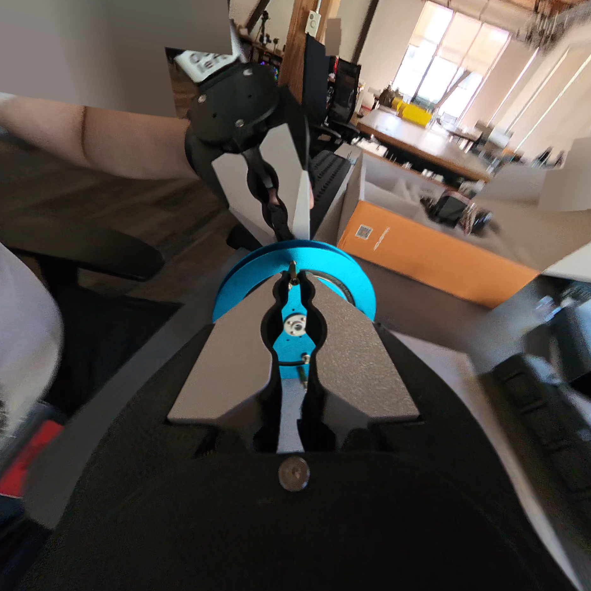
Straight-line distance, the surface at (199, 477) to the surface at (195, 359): 37 millimeters.
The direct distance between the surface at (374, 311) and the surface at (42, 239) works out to 469 millimeters.
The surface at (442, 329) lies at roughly 343 millimeters from the camera.
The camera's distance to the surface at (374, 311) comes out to 188 millimeters.
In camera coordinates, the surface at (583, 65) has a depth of 4843 millimeters.
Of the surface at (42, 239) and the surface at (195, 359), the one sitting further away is the surface at (42, 239).
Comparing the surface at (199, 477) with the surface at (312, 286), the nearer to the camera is the surface at (199, 477).
